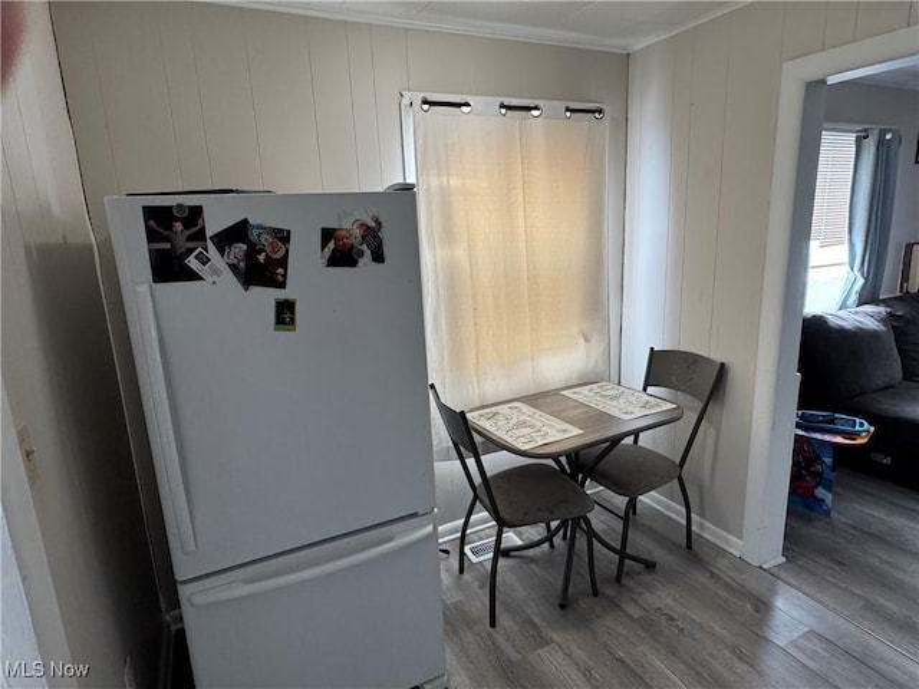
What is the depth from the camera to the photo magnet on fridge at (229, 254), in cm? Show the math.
Edges: (246, 219), (245, 290)
Real size across the line of sight: about 17.2 cm
Size in the image = sqrt((246 - 245)^2 + (290 - 219)^2) = 71 px
Focal length: about 540 px
Depth = focal length * real size / size in the image = 540 * 17.2 / 71 = 130.8 cm
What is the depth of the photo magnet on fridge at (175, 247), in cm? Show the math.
Edges: (175, 204), (174, 282)
Real size across the line of sight: about 18.1 cm
Size in the image = sqrt((175 - 174)^2 + (282 - 204)^2) = 78 px
Depth = focal length * real size / size in the image = 540 * 18.1 / 78 = 125.3 cm
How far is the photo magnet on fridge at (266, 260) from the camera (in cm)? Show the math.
Edges: (270, 226), (265, 287)
Real size across the line of sight: about 15.3 cm
Size in the image = sqrt((270 - 265)^2 + (287 - 226)^2) = 61 px
Depth = focal length * real size / size in the image = 540 * 15.3 / 61 = 135.4 cm
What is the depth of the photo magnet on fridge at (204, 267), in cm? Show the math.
Edges: (191, 253), (219, 281)
Real size across the line of sight: about 9.4 cm
Size in the image = sqrt((219 - 191)^2 + (281 - 253)^2) = 40 px
Depth = focal length * real size / size in the image = 540 * 9.4 / 40 = 126.9 cm
